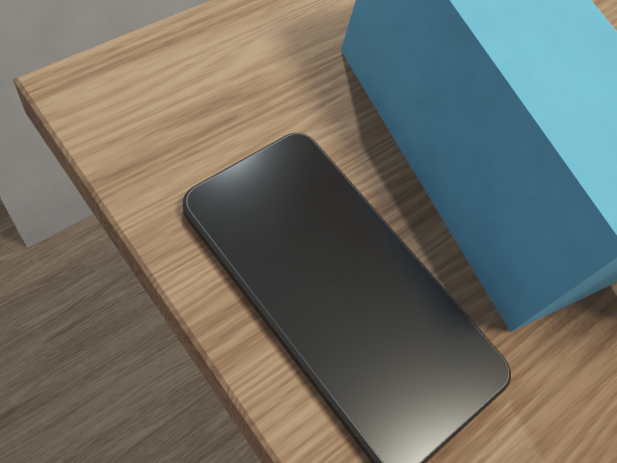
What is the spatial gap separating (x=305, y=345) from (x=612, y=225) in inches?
4.79

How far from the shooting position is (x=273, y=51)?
13.12 inches

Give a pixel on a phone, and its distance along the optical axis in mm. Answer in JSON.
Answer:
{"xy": [347, 300], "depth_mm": 267}

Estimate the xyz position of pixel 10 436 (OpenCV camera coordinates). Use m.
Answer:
(-0.439, 0.302, 0.933)

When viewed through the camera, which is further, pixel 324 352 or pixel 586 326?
pixel 586 326

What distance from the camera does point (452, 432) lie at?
0.249 meters

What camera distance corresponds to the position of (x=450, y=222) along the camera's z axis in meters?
0.297

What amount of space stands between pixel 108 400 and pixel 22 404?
0.408ft

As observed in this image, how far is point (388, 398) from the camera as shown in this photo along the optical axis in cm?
25.1

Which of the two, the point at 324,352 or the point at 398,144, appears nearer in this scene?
the point at 324,352

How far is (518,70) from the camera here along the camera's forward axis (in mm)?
235

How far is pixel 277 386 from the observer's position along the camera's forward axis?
0.834 ft

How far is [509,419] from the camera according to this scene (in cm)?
26.4

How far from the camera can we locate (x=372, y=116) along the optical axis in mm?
325

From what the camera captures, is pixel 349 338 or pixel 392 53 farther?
pixel 392 53

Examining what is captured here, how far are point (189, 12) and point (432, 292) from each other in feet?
0.638

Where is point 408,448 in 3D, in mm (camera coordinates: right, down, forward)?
(38, 83, 243)

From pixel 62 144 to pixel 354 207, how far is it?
136 millimetres
